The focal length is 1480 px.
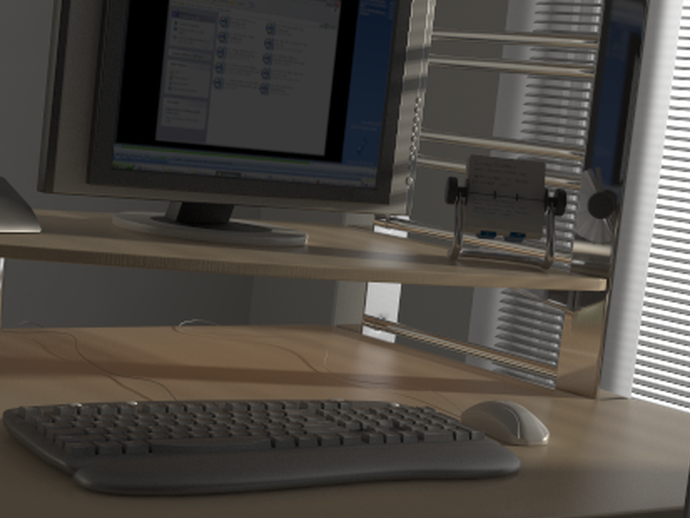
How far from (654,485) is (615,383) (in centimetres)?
48

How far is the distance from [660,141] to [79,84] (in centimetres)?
74

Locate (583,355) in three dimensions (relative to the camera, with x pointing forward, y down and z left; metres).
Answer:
(1.92, 0.13, -0.31)

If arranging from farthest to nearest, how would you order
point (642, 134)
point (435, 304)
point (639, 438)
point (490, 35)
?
point (435, 304)
point (490, 35)
point (642, 134)
point (639, 438)

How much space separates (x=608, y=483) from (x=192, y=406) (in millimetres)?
413

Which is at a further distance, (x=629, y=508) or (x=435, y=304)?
(x=435, y=304)

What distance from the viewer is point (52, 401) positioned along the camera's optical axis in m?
1.54

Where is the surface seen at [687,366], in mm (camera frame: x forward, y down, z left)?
(2898, 213, -677)

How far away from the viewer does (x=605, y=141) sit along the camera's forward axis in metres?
1.90

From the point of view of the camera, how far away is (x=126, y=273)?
11.9ft

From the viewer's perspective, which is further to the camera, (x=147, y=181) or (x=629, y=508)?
(x=147, y=181)

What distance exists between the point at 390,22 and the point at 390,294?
0.53 meters

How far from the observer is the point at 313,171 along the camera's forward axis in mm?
1859

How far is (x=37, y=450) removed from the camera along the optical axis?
1.28 meters

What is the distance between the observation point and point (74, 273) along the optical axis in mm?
3541

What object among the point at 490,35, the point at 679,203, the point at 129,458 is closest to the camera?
the point at 129,458

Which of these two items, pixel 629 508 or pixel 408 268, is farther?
pixel 408 268

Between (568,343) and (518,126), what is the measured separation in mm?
1411

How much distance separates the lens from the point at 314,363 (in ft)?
6.36

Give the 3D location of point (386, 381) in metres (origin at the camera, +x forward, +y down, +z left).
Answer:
(1.86, 0.15, -0.05)

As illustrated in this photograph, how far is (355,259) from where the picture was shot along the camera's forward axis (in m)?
1.76

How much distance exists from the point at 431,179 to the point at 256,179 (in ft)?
5.25

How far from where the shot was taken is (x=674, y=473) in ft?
4.96
